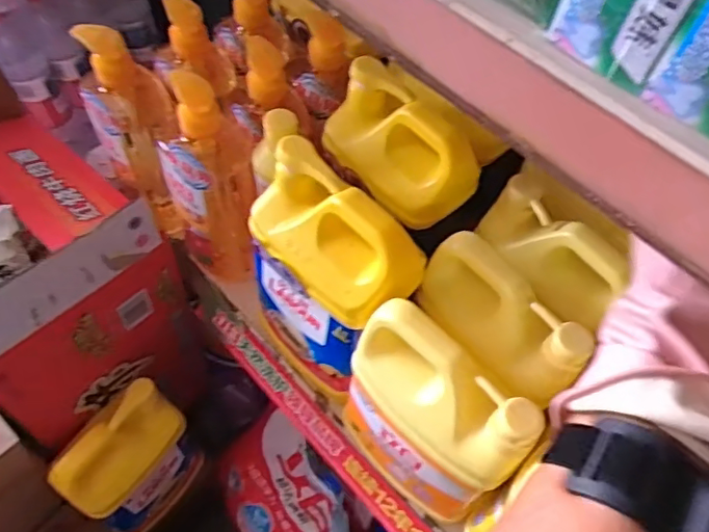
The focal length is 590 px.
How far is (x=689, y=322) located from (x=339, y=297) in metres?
0.250

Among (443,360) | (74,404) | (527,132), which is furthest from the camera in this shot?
(74,404)

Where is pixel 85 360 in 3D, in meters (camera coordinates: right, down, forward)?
(-0.299, 0.105, 0.658)

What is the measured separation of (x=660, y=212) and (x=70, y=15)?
85.8 centimetres

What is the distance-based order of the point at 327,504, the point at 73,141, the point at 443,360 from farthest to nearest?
the point at 73,141, the point at 327,504, the point at 443,360

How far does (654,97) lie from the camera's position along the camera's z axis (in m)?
0.225

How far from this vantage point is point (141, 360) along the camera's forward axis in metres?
0.712

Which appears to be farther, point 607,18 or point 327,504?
point 327,504

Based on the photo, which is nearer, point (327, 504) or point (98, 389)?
point (98, 389)

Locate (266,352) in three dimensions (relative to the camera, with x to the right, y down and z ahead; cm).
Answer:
(-9.5, 9.3, 63.7)

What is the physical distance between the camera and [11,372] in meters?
0.563

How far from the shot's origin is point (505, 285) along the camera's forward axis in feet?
1.455

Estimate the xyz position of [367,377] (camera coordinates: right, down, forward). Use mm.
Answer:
(10, 86, 454)

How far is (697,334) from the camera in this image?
0.258 metres

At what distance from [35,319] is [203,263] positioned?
7.41 inches

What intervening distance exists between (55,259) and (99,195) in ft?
0.449

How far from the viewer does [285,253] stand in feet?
1.537

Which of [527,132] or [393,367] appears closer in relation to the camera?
[527,132]

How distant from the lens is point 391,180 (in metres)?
0.518

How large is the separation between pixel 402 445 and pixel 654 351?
256mm

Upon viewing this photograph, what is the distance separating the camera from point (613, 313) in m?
0.281

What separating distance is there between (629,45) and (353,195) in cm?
24.4

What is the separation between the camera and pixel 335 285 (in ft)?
1.482
